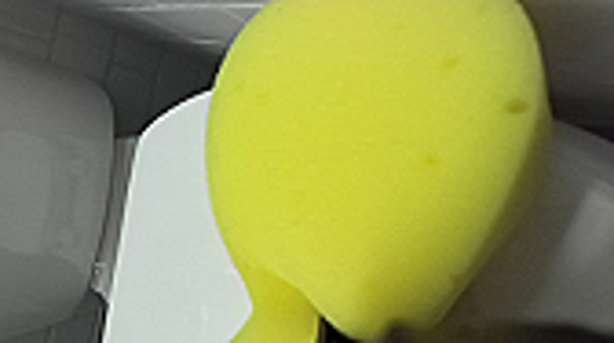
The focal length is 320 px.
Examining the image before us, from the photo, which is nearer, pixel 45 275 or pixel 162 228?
pixel 162 228

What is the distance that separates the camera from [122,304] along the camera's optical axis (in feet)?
1.049

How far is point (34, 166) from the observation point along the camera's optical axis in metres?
0.372

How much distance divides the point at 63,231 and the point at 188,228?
247mm

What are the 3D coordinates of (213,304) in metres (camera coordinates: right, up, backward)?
(-0.064, -0.099, -0.240)

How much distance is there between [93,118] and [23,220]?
0.146 m

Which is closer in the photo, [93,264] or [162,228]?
[162,228]

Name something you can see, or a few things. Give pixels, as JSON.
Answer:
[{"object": "white lid", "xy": [173, 264]}, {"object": "sponge", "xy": [385, 155]}]

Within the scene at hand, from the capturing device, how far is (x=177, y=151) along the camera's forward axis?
291mm

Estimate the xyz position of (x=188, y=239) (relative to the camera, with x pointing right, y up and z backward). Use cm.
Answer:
(-9.2, -5.4, -26.6)

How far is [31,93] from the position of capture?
0.382m

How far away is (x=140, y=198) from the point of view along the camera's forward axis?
0.315 meters

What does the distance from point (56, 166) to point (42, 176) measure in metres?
0.019

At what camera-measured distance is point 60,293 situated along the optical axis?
427 millimetres

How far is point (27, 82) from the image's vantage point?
385 mm

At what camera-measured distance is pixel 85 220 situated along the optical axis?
1.361ft

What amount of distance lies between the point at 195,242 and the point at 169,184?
6.5 centimetres
